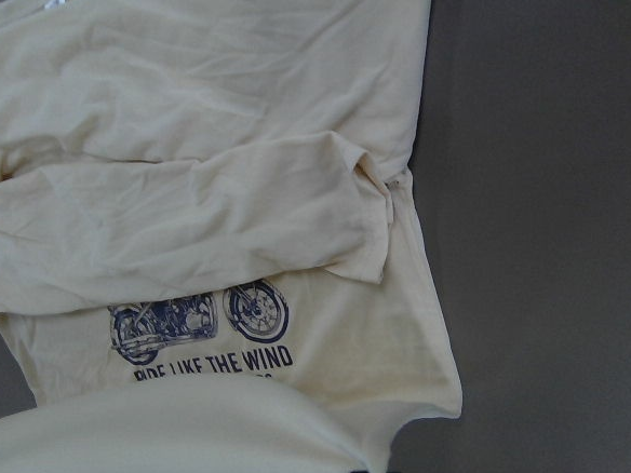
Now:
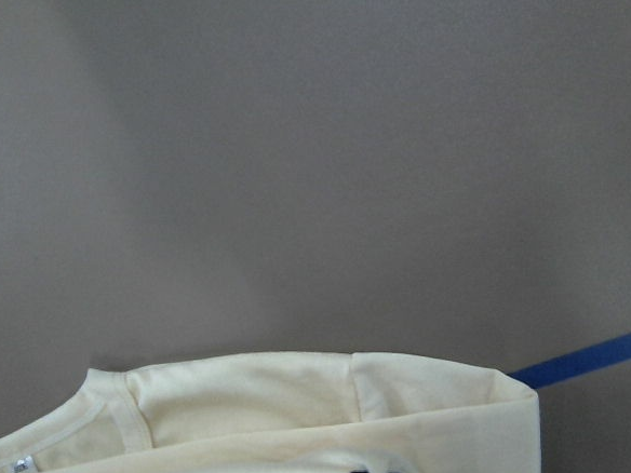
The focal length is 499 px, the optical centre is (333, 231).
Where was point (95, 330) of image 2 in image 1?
out of view
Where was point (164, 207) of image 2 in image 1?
out of view
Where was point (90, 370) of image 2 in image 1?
out of view
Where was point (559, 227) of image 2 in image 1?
out of view
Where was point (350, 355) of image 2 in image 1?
out of view
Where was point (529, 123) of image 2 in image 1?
out of view
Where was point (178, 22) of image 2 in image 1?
out of view
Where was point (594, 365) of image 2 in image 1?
out of view
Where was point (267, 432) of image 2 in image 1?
out of view
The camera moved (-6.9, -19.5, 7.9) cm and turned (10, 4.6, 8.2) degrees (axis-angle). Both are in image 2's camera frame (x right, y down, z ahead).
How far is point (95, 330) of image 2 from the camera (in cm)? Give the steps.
Match in image 1: out of view, so can't triangulate
Estimated depth ≈ 25.1 cm
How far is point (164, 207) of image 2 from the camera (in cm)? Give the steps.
Match in image 1: out of view, so can't triangulate
Estimated depth ≈ 23.1 cm
